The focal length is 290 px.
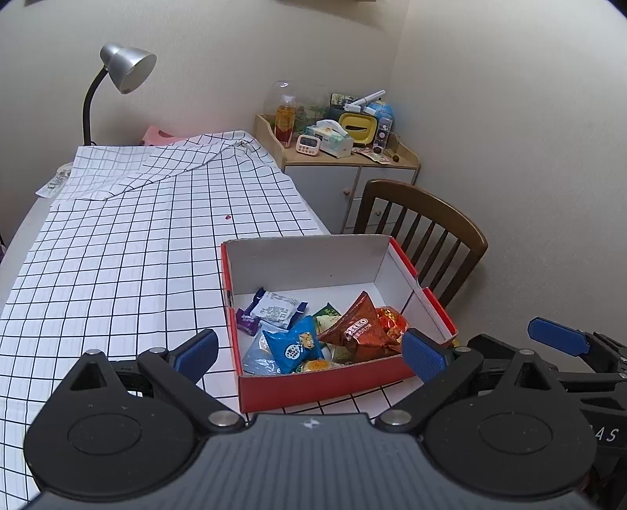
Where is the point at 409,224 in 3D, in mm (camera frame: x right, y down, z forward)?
(370, -139, 1053)

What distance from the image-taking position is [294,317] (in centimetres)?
44.8

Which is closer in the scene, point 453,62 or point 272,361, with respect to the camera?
point 272,361

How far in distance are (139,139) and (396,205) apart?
3.332 feet

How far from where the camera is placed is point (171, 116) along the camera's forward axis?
3.026ft

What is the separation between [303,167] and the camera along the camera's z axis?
0.928 meters

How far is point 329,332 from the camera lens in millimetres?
371

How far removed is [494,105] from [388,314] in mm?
874

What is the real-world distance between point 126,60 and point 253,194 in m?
0.543

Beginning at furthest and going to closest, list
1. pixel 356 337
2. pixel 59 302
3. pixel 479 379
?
pixel 59 302
pixel 356 337
pixel 479 379

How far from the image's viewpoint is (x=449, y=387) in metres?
0.070

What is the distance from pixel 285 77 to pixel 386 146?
0.539 meters

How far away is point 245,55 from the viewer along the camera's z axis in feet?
2.906

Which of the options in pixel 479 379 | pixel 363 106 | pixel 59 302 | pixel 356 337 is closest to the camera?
pixel 479 379

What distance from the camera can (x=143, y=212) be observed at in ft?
2.009

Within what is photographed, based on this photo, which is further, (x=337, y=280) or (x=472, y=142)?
(x=472, y=142)

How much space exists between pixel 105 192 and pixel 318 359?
0.699 m

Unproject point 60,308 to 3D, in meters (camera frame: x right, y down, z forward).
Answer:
(-0.432, 0.081, 0.363)

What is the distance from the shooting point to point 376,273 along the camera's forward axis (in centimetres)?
54.0

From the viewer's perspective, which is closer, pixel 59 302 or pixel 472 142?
pixel 59 302

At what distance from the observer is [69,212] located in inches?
21.79

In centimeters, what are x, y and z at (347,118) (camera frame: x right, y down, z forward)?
(14.6, -56.1, 105.3)

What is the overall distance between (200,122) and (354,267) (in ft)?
2.889
